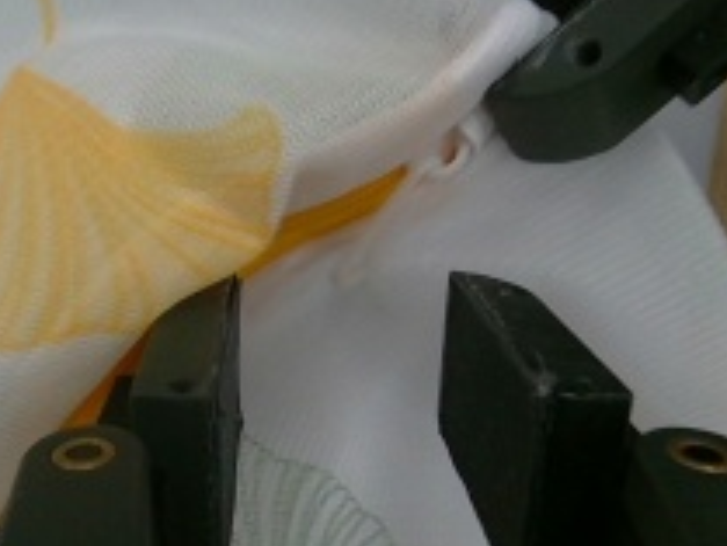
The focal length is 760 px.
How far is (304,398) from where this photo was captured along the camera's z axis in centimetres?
12.9

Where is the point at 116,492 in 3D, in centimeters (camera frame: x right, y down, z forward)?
(-2.1, 1.9, 6.2)

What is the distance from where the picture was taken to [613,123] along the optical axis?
0.107 m

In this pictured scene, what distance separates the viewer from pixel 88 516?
0.059m

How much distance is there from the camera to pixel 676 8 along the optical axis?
0.323ft

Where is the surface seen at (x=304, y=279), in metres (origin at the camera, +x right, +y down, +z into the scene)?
(-0.010, 0.001, 0.128)

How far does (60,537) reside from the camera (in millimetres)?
56

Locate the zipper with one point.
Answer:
[339, 210]

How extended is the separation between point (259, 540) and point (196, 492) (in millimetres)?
53

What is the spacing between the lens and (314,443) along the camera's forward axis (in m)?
0.129

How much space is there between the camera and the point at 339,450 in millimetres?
130

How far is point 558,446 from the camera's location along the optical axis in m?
0.069
